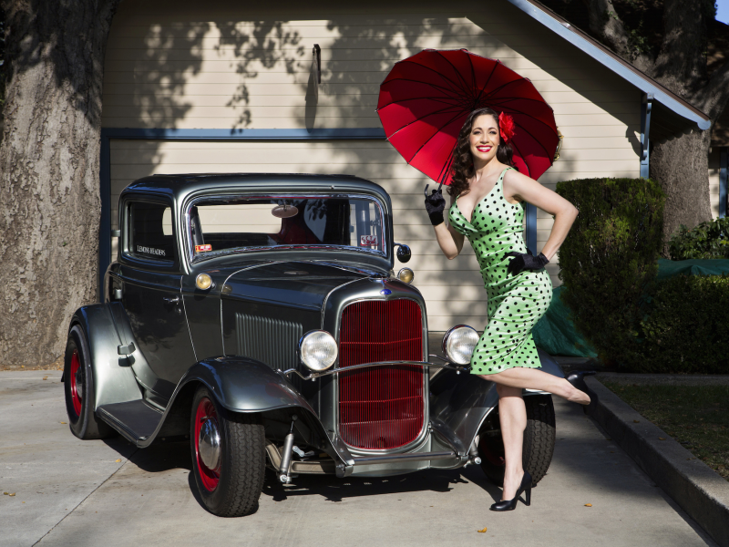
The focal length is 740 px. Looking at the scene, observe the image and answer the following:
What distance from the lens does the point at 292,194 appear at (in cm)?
475

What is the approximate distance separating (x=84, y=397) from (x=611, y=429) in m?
3.74

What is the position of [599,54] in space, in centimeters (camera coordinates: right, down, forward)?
(278, -260, 873)

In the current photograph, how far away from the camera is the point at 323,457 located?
392 cm

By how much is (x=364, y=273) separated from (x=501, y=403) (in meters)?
1.01

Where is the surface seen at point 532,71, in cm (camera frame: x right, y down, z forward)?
(217, -260, 948)

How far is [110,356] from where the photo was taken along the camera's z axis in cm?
507

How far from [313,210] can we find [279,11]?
5.83 metres

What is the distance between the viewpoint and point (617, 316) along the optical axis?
22.7ft

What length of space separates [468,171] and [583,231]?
10.9ft

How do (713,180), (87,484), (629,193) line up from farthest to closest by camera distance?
1. (713,180)
2. (629,193)
3. (87,484)

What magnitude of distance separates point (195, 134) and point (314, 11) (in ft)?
7.38

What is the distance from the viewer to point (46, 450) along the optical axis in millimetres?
4914

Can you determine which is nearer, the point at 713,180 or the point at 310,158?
the point at 310,158

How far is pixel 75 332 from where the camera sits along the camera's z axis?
5332 mm

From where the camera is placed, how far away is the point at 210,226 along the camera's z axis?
4660mm

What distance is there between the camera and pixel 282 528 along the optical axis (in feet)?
11.8

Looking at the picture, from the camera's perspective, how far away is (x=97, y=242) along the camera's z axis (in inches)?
320

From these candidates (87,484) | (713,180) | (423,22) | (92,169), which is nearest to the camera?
(87,484)

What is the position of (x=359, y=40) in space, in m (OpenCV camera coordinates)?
(-0.07, -3.05, 9.66)

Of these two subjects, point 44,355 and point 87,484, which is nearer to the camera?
point 87,484

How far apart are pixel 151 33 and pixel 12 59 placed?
226cm

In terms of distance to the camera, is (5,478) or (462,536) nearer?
(462,536)
